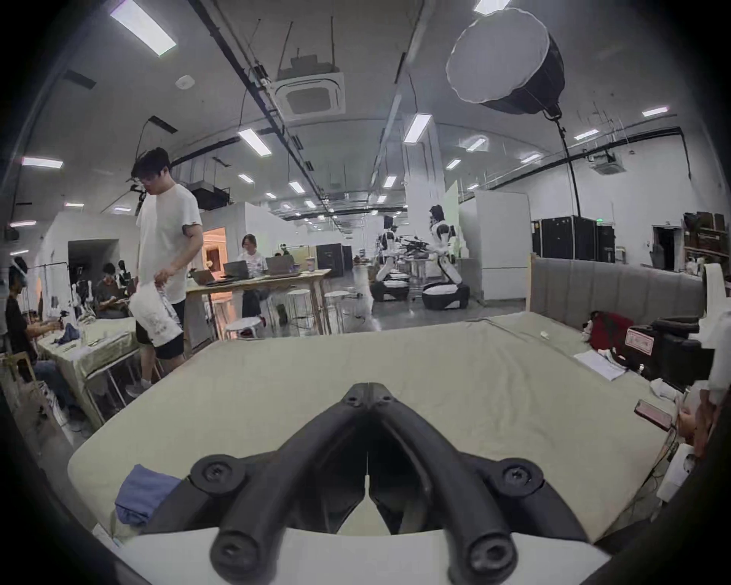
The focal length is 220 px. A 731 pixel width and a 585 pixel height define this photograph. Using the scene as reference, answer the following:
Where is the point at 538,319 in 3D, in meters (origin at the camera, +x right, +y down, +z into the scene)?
(0.988, 0.150, 0.988)

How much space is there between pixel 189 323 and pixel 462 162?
9.284 metres

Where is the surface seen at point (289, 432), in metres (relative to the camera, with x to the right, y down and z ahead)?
(-0.191, 0.347, 0.447)

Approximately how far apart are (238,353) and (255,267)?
5.954 feet

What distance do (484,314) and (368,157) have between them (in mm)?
7279

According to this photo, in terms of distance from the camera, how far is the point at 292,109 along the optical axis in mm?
2349

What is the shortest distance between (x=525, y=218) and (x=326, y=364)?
11.844ft

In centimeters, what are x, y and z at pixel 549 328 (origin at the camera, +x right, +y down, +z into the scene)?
(94.3, 18.0, 84.9)

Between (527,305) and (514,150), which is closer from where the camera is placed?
(527,305)

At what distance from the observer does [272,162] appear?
6.542m

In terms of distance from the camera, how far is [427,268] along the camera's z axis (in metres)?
4.051

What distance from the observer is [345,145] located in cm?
645.4

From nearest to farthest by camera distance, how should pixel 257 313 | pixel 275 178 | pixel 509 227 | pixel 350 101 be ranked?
pixel 257 313 < pixel 509 227 < pixel 350 101 < pixel 275 178

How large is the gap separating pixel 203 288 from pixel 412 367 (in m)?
2.068

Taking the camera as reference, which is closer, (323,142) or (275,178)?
(323,142)

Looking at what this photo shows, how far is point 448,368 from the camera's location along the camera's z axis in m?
0.698

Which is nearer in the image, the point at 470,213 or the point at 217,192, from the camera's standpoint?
the point at 470,213

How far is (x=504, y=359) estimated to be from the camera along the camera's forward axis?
68.5cm

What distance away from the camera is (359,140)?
618.3cm

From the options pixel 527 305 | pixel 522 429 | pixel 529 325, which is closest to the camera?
pixel 522 429

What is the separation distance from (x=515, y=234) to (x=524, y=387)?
3.198 meters

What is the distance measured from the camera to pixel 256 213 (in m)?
6.658

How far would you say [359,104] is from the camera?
13.902ft
